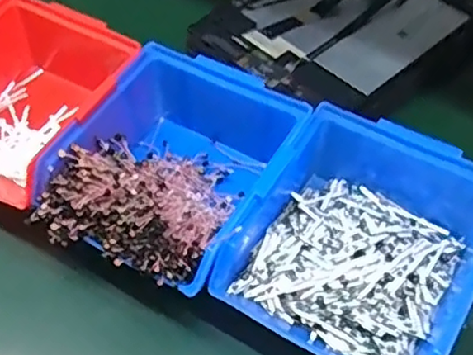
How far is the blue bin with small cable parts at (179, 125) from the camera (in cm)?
38.3
